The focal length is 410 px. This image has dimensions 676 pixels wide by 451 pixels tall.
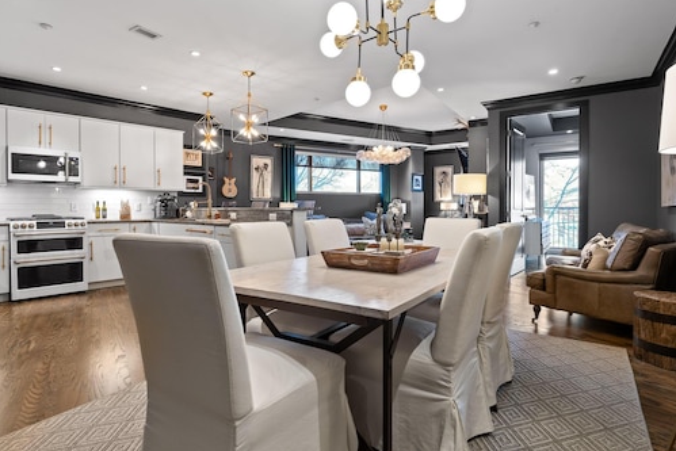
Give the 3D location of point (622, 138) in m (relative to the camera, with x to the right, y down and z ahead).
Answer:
(3.48, -1.07, 5.22)

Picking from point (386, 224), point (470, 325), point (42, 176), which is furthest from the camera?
point (42, 176)

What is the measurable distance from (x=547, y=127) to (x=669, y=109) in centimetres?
722

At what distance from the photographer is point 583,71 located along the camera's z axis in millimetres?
4704

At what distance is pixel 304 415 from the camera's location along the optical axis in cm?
137

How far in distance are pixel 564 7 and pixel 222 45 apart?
2826 millimetres

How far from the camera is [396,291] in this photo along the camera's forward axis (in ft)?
5.24

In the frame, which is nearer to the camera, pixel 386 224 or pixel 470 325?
pixel 470 325

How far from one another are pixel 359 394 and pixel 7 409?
1.89 meters

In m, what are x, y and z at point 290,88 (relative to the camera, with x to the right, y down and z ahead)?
(-0.61, -1.74, 5.09)

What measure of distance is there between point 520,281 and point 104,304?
5.34 meters

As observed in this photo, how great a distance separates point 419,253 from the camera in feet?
7.22

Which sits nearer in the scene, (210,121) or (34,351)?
(34,351)

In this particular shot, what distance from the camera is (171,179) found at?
600cm

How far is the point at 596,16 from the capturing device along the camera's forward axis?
3337mm

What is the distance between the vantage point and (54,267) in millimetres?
4609

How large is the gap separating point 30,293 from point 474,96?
610cm

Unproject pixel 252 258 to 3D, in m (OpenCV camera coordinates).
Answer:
(-0.53, 0.20, 2.50)

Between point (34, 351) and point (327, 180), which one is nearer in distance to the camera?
point (34, 351)

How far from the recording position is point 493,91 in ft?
18.0

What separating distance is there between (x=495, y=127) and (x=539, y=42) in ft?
7.66

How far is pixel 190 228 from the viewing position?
4.80 meters

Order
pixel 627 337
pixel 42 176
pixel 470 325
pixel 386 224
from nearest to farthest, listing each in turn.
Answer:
pixel 470 325 < pixel 386 224 < pixel 627 337 < pixel 42 176
